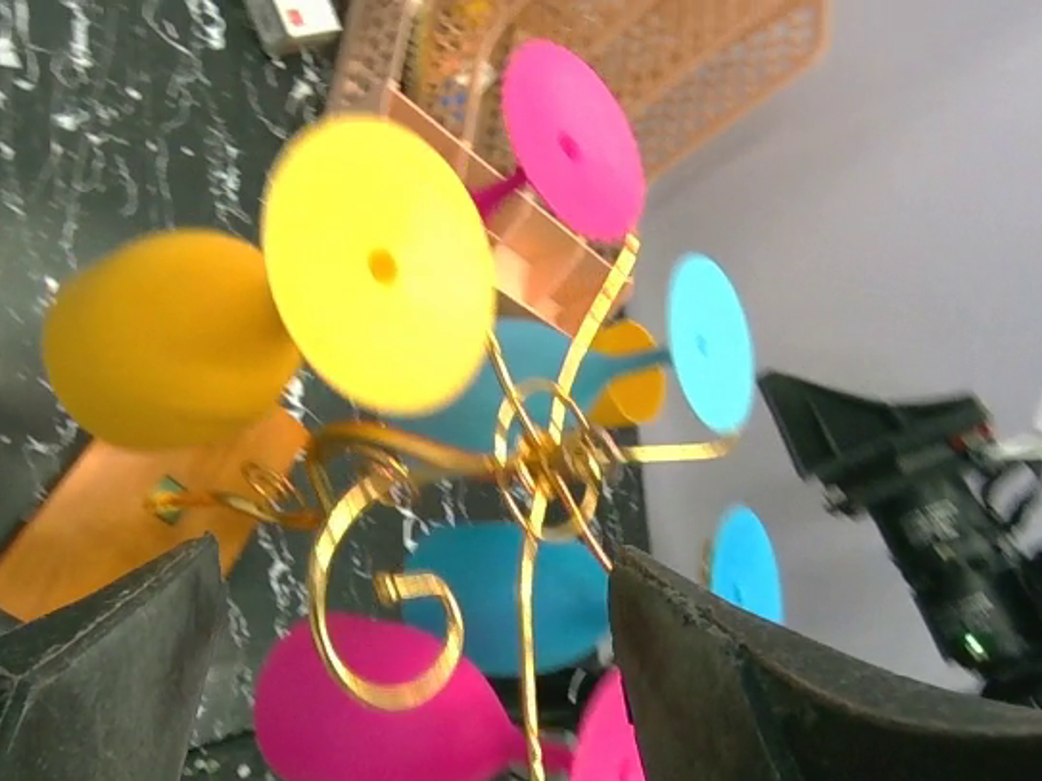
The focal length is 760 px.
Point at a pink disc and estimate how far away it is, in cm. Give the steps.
Position in the image: (568, 125)
Edges: (520, 49), (627, 232)
Size in the image = sqrt((627 - 520)^2 + (232 - 49)^2) = 212 px
Real size ≈ 7.5 cm
Distance = focal length * real size / size in the image = 760 * 7.5 / 212 = 26.9 cm
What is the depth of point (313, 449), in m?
0.333
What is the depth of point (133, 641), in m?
0.107
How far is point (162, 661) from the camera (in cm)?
11.8
